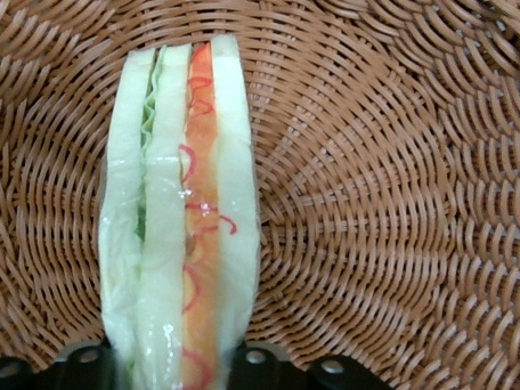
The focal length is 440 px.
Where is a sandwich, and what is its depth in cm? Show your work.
Location: (180, 232)
Edges: (98, 241), (258, 241)
Apparent size = 258 - 98 = 160 px
Physical size ≈ 4.8 cm
Depth = focal length * physical size / apparent size = 440 * 4.8 / 160 = 13.2 cm
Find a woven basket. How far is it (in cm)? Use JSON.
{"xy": [393, 186], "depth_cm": 20.3}
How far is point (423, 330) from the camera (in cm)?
21.7
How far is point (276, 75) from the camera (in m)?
0.20
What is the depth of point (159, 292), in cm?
12.4
